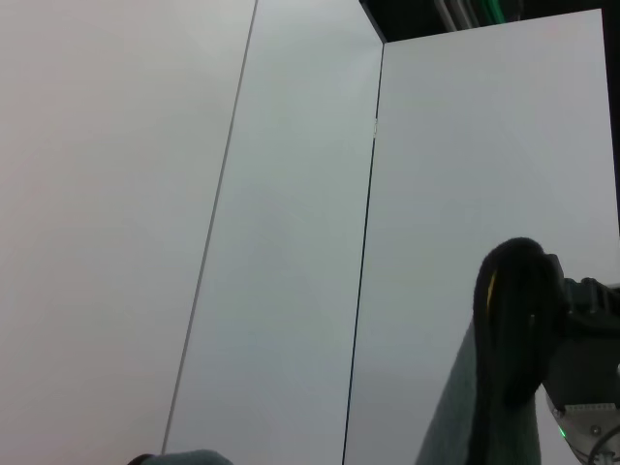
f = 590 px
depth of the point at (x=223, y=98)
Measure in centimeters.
The point at (x=223, y=98) sits about 69.7 cm away.
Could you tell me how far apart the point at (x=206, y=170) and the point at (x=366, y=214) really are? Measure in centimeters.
Somewhere around 45.8 cm.
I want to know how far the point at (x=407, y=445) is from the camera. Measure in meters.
Somewhere near 0.900 m.
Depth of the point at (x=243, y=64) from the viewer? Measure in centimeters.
That's 73.7 cm.
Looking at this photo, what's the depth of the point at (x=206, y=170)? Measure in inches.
The depth is 26.2 in.
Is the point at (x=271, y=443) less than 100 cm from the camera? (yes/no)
Yes.
